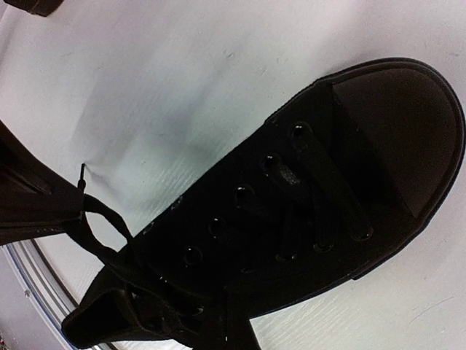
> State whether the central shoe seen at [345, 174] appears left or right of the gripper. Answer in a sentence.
Measured against the claw, the central shoe seen at [345, 174] lies right.
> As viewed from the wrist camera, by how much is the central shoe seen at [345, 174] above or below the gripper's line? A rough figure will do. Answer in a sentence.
The gripper's vertical error to the central shoe seen at [345, 174], expressed in its own frame, is 0.05 meters up.
